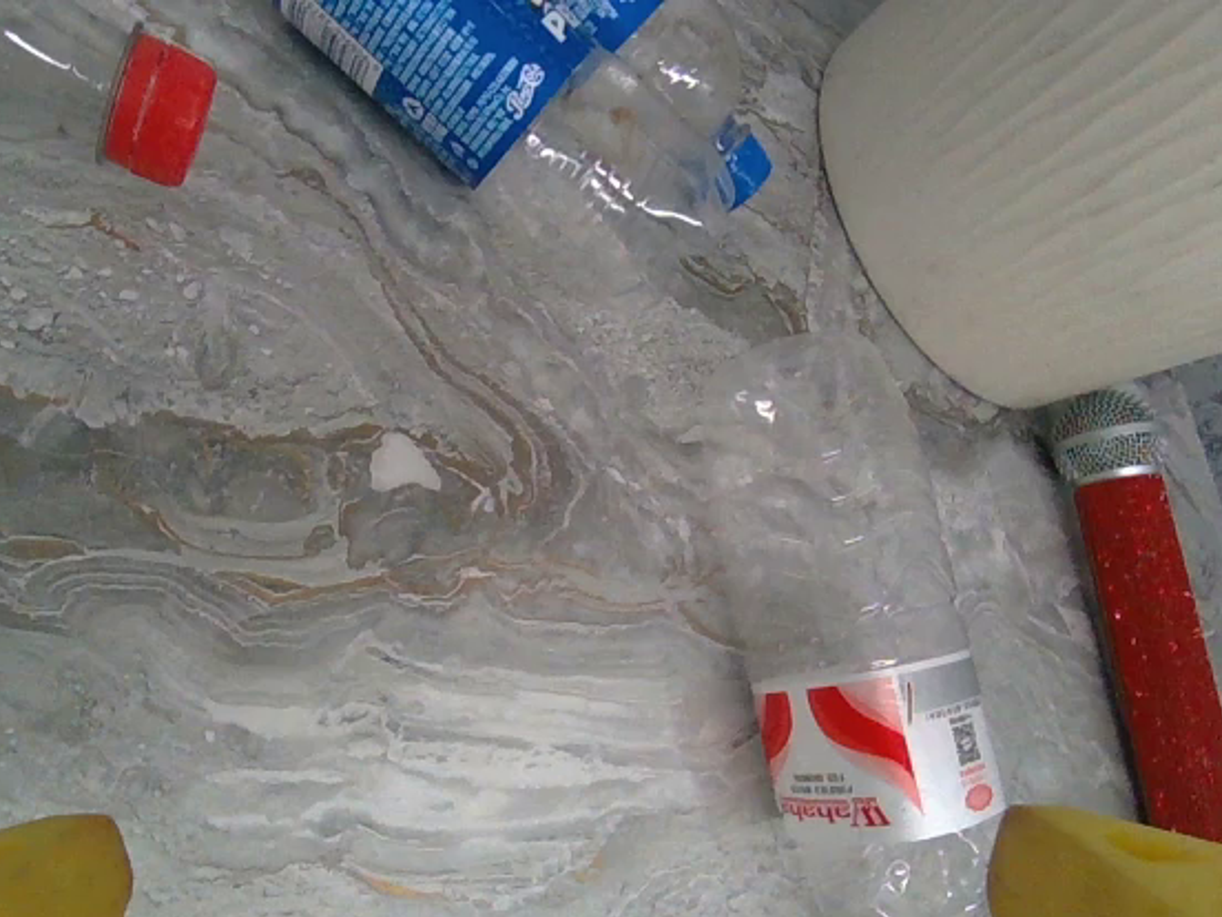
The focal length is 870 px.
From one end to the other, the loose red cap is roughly 3.0 centimetres.
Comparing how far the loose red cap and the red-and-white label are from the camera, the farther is the red-and-white label.
